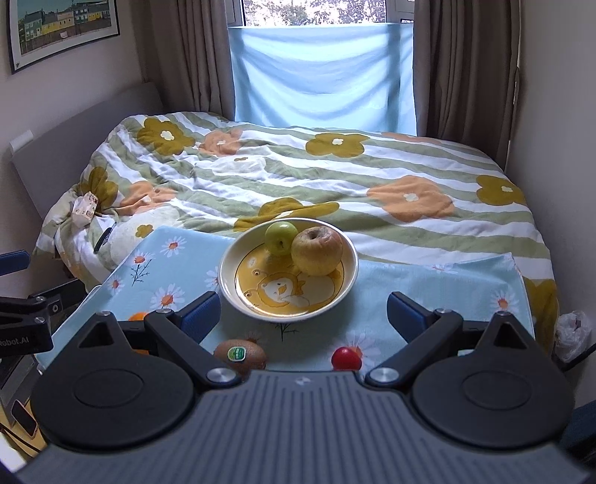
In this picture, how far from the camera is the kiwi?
The depth of the kiwi is 284 millimetres.

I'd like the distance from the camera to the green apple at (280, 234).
The camera's distance to the green apple at (280, 234) comes out to 420 millimetres.

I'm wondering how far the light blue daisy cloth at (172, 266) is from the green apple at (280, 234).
Between the green apple at (280, 234) and the light blue daisy cloth at (172, 266), the distance is 208 millimetres.

